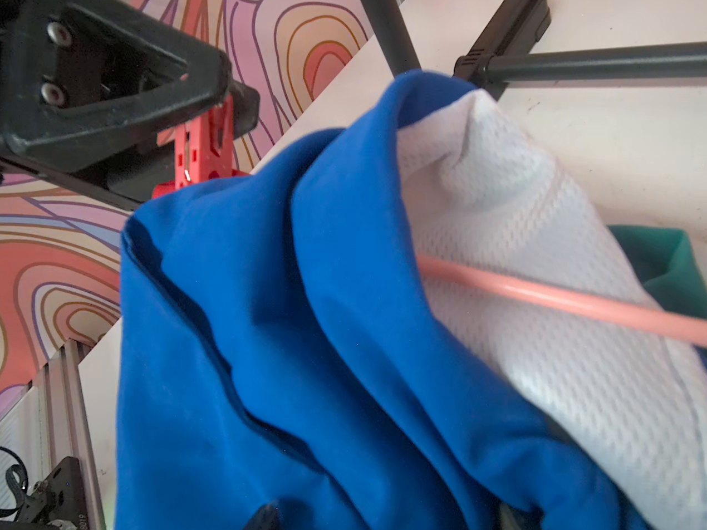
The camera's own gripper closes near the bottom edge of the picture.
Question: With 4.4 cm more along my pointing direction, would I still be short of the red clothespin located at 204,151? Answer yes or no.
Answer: yes

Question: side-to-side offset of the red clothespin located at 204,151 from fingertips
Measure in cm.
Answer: 7.8 left

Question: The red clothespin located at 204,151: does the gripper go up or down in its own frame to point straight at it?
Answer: up

